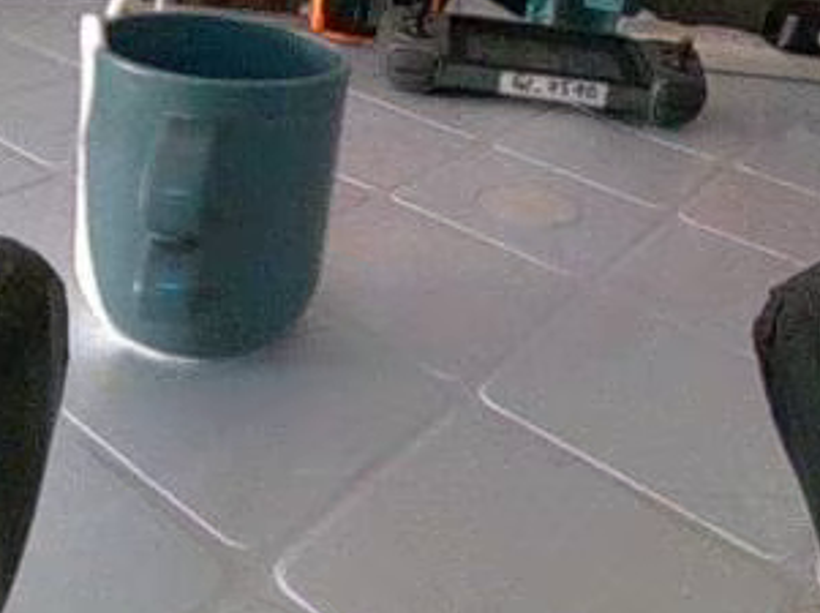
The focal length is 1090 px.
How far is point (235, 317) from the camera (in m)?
0.318
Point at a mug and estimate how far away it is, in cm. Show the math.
Location: (211, 113)
Edges: (77, 177), (330, 190)
Apparent span = √((330 − 77)² + (190 − 177)²) = 253 px
Physical span ≈ 7.2 cm
Depth = focal length × physical span / apparent span = 1090 × 7.2 / 253 = 31.0 cm
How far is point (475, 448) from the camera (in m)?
0.307
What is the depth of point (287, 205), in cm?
30.5
